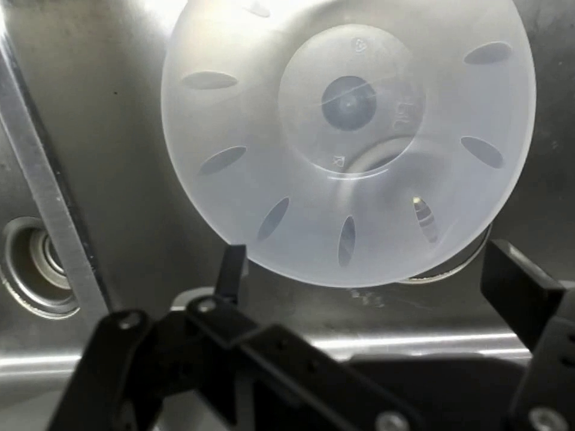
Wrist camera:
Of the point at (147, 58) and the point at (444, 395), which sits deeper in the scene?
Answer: Ranking the point at (147, 58) and the point at (444, 395) by depth, the farther comes out as the point at (147, 58).
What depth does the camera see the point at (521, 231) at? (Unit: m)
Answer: By my estimate, the point at (521, 231) is 0.308 m from the camera.
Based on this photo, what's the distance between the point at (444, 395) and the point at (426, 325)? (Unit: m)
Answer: Straight-line distance, the point at (444, 395) to the point at (426, 325): 0.282 m.
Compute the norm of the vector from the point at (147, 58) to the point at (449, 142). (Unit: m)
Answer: Between the point at (147, 58) and the point at (449, 142), the distance is 0.222 m.
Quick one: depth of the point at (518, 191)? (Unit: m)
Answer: The point at (518, 191) lies at roughly 0.300 m from the camera.
